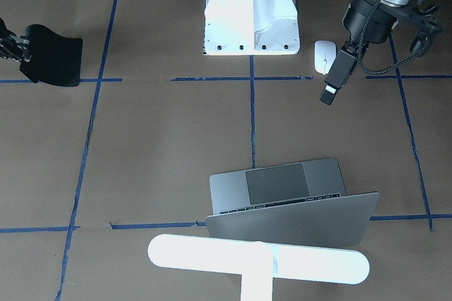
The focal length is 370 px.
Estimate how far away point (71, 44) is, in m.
1.008
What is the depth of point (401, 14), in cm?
51.6
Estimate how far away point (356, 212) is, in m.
0.680
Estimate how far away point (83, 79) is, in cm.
96.9
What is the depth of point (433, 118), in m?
0.970
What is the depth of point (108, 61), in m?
1.002
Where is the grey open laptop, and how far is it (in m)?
(311, 206), 0.641 m
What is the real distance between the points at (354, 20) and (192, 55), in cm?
60.0
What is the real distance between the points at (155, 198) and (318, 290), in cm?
41.5
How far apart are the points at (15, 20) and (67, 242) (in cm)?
69.1
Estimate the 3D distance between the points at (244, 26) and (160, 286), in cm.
70.2
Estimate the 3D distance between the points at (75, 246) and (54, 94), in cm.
41.5
